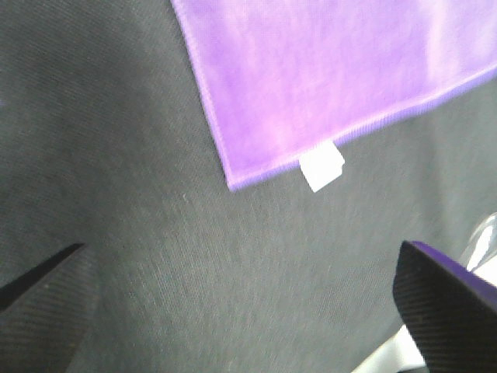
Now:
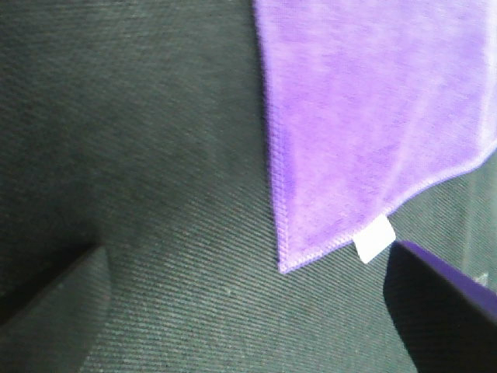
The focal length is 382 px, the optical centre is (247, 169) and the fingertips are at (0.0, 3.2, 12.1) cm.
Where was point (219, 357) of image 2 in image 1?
[185, 249]
